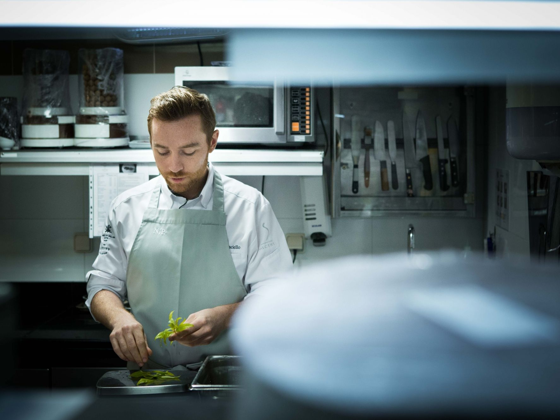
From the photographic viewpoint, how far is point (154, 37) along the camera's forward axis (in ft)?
6.40

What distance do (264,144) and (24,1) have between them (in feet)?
5.87

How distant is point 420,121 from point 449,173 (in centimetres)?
25

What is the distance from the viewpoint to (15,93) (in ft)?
7.85

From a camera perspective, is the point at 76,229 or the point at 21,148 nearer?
the point at 21,148

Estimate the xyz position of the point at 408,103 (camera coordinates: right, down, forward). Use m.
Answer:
(0.54, -0.45, 2.33)

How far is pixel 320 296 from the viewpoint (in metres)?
0.23

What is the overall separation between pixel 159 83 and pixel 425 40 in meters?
2.27

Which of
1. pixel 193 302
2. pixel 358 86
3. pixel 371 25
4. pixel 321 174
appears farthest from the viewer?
pixel 358 86

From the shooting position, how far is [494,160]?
2275mm

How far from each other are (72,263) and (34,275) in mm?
183

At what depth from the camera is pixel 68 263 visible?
2.43 m

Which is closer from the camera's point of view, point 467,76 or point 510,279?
point 510,279

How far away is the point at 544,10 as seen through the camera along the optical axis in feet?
0.78

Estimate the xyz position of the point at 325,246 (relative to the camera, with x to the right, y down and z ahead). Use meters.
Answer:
(0.20, 0.16, 2.43)

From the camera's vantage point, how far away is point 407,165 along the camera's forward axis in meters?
2.33

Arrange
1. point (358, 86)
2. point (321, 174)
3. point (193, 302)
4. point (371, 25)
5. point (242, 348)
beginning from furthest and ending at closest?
point (358, 86)
point (321, 174)
point (193, 302)
point (371, 25)
point (242, 348)

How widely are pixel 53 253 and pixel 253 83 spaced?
122cm

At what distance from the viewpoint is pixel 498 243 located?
2234 millimetres

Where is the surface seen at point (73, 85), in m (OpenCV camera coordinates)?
(-0.90, -0.55, 2.38)

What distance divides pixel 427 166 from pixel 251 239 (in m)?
1.20

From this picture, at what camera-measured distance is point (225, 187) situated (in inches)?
56.9

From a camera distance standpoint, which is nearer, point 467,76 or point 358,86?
point 467,76
